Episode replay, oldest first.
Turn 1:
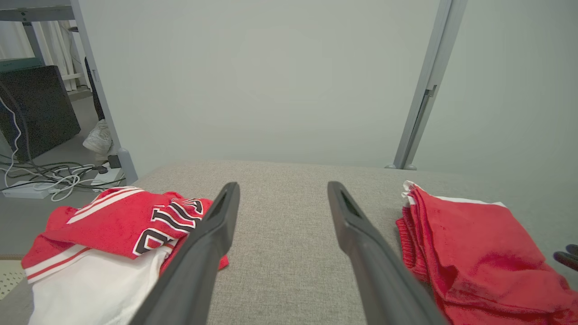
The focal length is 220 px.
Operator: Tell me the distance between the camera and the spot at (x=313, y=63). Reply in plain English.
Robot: It's roughly 619mm from the lens.
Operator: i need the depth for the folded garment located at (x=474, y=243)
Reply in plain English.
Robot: It's about 211mm away.
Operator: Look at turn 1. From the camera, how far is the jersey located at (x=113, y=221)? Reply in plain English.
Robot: 211mm from the camera.
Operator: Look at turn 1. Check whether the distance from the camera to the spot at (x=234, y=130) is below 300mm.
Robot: Nope
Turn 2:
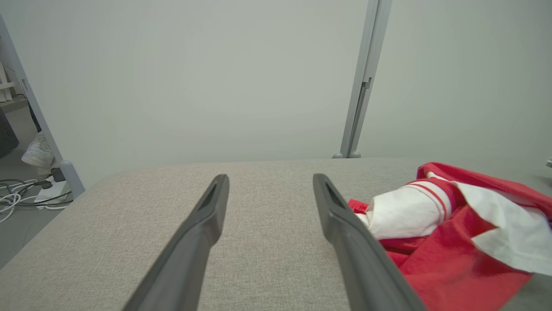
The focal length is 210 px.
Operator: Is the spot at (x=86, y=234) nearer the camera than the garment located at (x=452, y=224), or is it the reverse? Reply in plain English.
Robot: The garment located at (x=452, y=224) is closer.
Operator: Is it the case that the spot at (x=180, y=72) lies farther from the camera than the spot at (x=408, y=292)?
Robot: Yep
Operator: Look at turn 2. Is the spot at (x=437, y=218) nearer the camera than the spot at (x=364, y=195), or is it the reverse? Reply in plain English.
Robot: the spot at (x=437, y=218)
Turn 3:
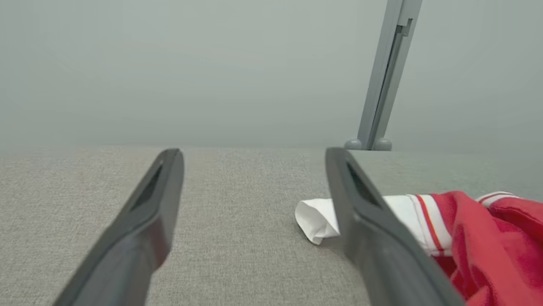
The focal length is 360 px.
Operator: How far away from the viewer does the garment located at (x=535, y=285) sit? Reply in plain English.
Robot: I'd estimate 244mm.
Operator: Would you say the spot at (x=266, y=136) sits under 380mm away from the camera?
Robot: Nope
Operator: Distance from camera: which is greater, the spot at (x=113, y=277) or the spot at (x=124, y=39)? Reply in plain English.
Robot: The spot at (x=124, y=39) sits farther back.
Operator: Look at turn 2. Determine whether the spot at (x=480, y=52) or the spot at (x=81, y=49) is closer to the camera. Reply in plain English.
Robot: Closer: the spot at (x=81, y=49)
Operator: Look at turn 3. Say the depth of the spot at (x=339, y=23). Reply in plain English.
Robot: Close to 670mm.
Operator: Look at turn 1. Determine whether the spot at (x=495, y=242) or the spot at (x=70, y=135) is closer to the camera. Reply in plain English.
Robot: the spot at (x=495, y=242)
